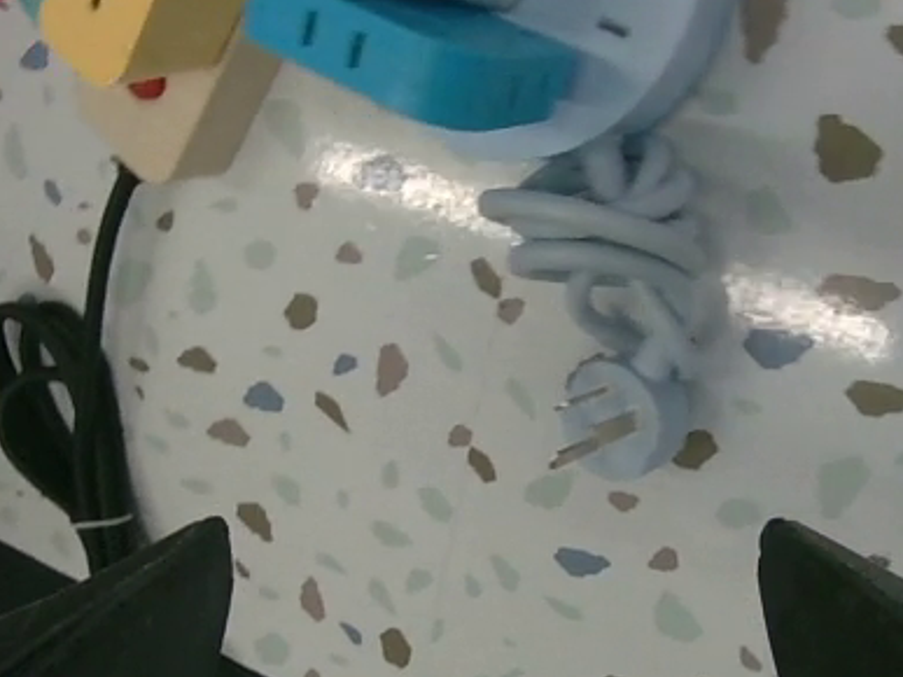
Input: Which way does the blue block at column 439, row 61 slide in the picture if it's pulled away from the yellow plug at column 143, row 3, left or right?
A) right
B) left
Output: A
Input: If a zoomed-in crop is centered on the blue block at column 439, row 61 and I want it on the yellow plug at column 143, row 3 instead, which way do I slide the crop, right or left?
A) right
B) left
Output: B
